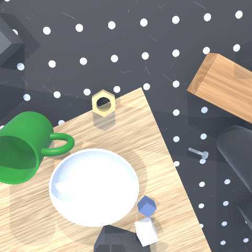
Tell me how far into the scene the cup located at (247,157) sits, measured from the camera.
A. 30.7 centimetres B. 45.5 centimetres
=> A. 30.7 centimetres
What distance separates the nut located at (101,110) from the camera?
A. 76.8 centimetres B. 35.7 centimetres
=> B. 35.7 centimetres
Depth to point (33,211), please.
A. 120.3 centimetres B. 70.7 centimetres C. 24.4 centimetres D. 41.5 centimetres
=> D. 41.5 centimetres
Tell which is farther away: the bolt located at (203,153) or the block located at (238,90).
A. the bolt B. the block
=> A. the bolt
